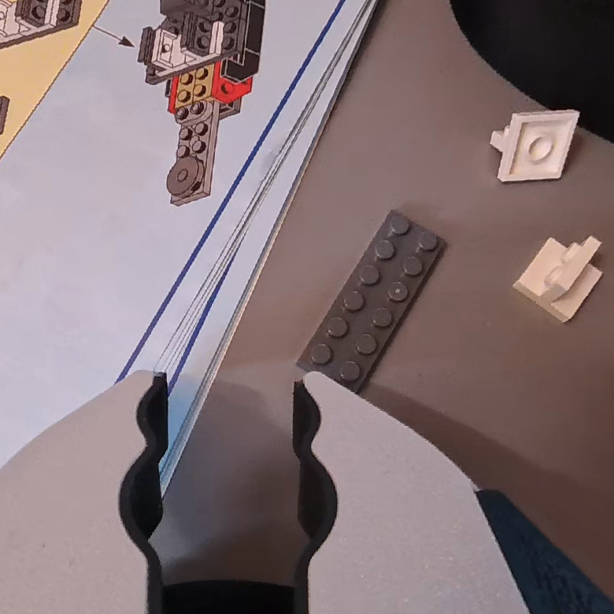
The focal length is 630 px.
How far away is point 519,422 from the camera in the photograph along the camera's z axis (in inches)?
6.27

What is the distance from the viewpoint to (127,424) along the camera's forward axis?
0.104m

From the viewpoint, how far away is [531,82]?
194mm

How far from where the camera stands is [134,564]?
2.91 inches

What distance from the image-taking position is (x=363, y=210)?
0.578ft
